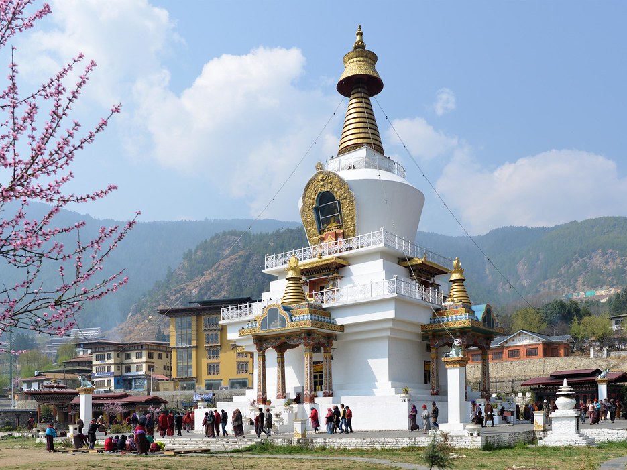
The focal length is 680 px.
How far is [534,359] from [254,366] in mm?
43046

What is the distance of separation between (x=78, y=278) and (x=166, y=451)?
1637cm

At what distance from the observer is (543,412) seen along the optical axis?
28.1 meters

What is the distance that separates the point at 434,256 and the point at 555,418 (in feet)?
70.0

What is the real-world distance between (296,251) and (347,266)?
351 cm

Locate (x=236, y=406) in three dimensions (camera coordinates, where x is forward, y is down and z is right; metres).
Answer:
(35.86, 9.03, -4.05)

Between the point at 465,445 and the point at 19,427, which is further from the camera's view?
the point at 19,427

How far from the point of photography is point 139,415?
55265 mm

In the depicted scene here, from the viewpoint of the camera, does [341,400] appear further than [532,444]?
Yes

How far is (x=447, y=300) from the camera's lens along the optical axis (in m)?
37.5

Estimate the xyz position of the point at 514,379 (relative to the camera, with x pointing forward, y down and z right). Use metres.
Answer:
(68.13, 14.45, 20.08)

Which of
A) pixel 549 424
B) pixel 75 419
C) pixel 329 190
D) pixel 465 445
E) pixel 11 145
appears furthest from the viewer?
pixel 75 419

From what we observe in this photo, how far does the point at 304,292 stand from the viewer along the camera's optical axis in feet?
118

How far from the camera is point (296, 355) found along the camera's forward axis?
121 feet

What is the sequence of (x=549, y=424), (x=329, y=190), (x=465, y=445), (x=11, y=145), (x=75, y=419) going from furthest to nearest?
(x=75, y=419) → (x=329, y=190) → (x=549, y=424) → (x=465, y=445) → (x=11, y=145)

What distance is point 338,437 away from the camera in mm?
26269

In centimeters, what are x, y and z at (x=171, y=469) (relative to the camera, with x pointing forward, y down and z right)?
(1835, 632, -383)

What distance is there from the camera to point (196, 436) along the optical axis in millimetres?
31763

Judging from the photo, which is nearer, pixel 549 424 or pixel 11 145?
pixel 11 145

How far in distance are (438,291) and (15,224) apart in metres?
30.5

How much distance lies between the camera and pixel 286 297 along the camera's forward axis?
35370 millimetres

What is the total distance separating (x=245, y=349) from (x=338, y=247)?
8.03 meters

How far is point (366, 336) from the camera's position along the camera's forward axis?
1367 inches
